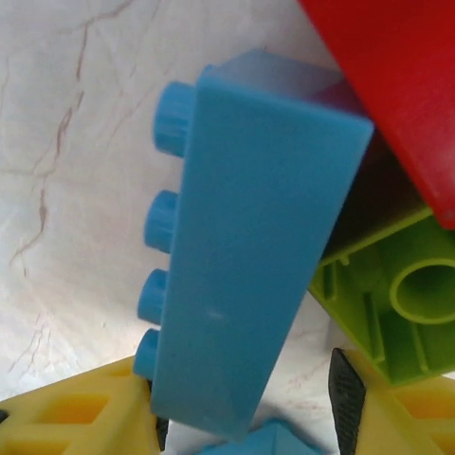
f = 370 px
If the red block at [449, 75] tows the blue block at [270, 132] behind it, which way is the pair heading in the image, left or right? right
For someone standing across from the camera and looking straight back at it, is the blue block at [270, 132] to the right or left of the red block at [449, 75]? right
